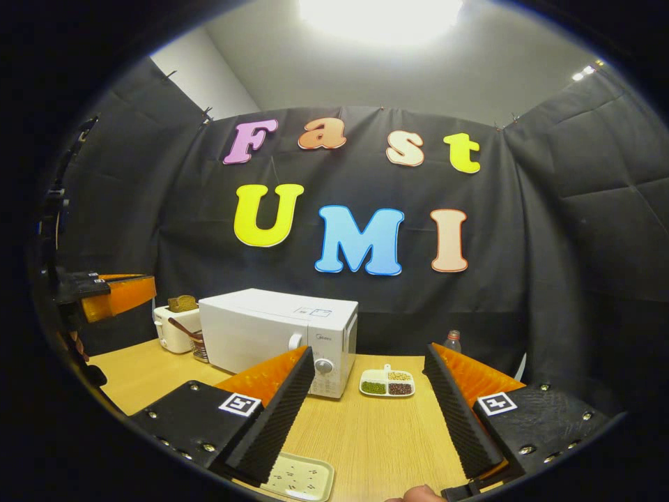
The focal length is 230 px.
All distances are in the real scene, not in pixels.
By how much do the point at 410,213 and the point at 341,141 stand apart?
54.7cm

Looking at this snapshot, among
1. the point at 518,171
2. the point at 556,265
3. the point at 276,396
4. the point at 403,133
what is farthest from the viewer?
the point at 403,133

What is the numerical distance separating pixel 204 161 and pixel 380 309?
53.36 inches

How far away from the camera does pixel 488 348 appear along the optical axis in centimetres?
71.6

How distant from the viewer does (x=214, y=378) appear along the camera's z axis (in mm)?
452

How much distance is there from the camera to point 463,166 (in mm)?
878

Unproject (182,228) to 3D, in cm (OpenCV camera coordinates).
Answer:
(-84.2, -14.2, 101.1)

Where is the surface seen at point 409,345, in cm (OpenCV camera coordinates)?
(30.0, 44.9, 81.5)

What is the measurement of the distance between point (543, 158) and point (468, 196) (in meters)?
0.42

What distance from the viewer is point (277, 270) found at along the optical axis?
3.093 feet

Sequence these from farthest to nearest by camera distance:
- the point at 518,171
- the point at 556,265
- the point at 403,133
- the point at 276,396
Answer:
the point at 403,133, the point at 518,171, the point at 556,265, the point at 276,396

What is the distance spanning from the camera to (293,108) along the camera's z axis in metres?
1.10

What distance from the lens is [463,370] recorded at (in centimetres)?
9.6

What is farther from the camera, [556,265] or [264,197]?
[264,197]

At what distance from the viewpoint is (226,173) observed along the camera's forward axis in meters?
1.05

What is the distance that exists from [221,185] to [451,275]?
1224mm

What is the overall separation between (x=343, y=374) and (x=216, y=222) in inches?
37.38

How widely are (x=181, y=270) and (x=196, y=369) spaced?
2.242ft

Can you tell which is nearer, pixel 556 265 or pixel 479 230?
pixel 556 265

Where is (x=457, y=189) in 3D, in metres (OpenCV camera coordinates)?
(0.547, -0.322, 0.868)

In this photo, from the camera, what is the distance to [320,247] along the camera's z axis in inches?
36.56

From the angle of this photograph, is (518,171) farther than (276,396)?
Yes

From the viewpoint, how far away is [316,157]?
1.00m
